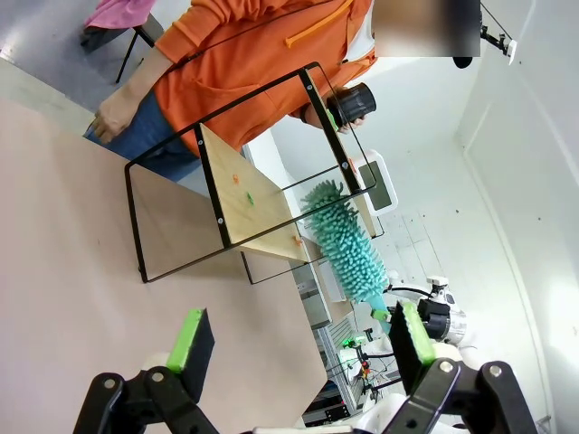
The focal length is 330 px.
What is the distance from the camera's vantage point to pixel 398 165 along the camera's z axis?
11.459 ft

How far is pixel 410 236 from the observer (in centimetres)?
338.6

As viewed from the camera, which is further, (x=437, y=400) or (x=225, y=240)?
(x=225, y=240)

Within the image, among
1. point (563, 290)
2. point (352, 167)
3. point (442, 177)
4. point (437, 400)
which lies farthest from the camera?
point (442, 177)

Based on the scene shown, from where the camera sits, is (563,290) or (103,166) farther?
(563,290)

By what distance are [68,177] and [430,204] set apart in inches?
138.64

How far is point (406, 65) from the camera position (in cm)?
196.6

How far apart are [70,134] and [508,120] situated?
2.73 metres

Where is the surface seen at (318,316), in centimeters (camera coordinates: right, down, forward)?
(17.2, 56.4, 188.2)

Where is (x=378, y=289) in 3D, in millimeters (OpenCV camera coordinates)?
(195, 149, 691)

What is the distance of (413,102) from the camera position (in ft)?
7.98

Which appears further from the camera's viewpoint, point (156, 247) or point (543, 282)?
point (543, 282)

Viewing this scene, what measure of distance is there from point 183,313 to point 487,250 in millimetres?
3527

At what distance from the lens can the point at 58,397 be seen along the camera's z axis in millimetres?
234

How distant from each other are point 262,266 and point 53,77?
125.8cm

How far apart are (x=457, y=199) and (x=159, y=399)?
373.8 cm

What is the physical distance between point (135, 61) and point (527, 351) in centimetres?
466.3

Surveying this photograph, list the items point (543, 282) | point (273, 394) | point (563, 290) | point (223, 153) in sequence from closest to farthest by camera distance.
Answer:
1. point (223, 153)
2. point (273, 394)
3. point (563, 290)
4. point (543, 282)

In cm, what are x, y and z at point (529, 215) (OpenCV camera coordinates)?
(213.3, -5.6, 235.9)

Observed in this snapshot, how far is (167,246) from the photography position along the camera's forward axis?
54.7 centimetres

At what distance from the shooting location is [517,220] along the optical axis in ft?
8.60

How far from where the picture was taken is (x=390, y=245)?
3427 millimetres

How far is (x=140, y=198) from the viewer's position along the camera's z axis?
52.4cm
